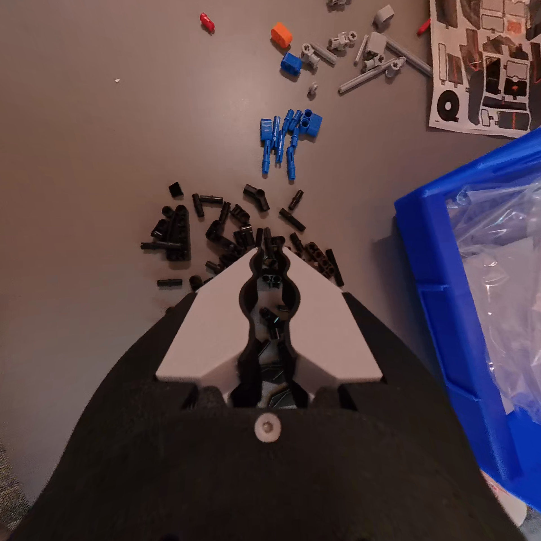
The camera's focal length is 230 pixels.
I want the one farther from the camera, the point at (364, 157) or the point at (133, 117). point at (364, 157)
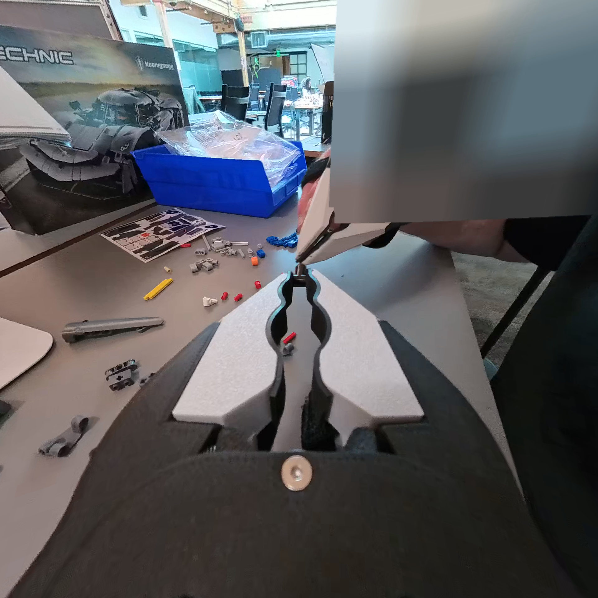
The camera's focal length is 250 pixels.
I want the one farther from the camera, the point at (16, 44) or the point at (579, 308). point at (16, 44)
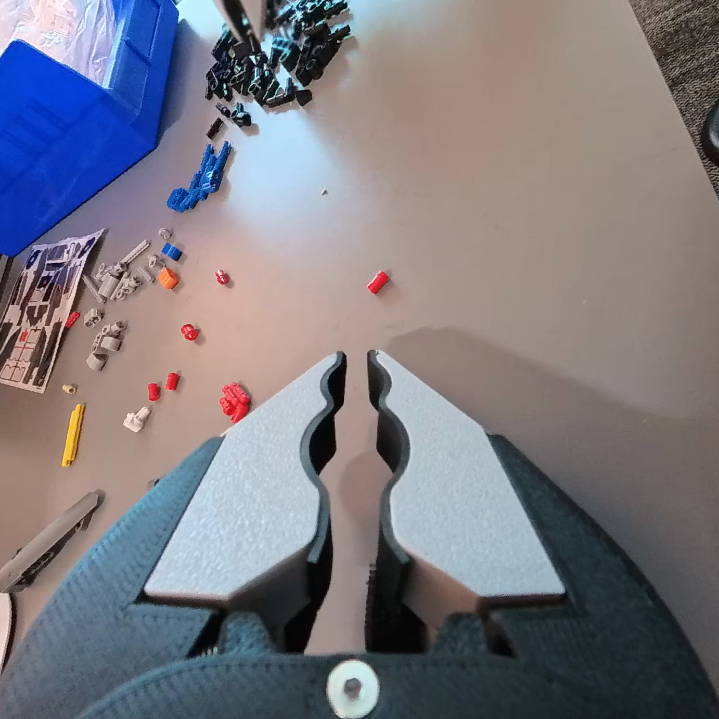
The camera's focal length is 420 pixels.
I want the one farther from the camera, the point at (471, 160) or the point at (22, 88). point at (22, 88)
